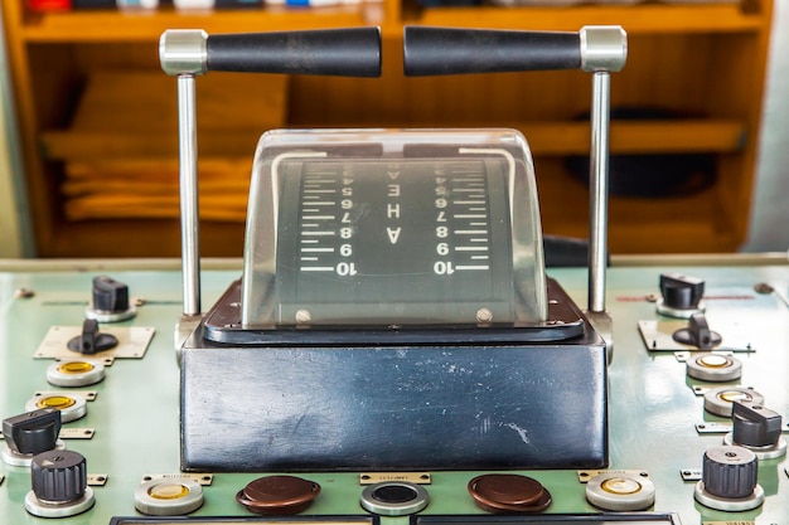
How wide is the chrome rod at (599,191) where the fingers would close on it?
0.4 inches
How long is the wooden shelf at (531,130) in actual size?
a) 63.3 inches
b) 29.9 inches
b) 29.9 inches
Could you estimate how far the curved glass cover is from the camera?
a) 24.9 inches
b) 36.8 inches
b) 36.8 inches
